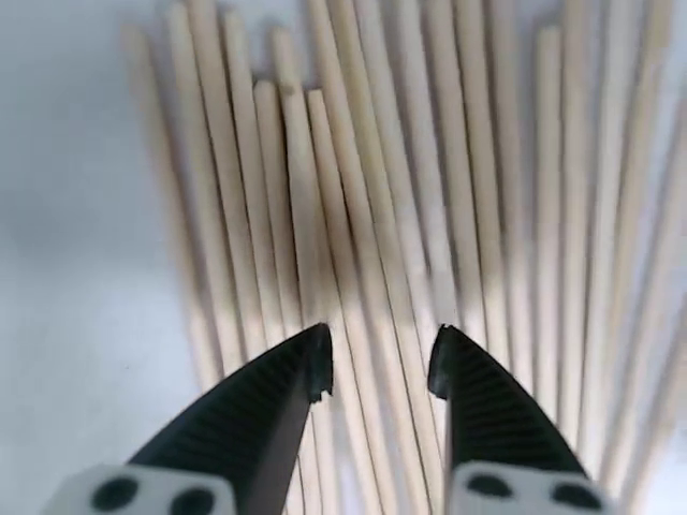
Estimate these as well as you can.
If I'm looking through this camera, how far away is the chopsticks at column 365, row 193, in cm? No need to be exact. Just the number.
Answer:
13
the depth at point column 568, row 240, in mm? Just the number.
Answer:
140
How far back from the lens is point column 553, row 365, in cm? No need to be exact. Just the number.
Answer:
15
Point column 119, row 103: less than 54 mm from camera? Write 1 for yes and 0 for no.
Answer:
0
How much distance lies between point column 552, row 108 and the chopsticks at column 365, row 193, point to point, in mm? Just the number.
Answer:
54
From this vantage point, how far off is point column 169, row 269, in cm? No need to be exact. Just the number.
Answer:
14
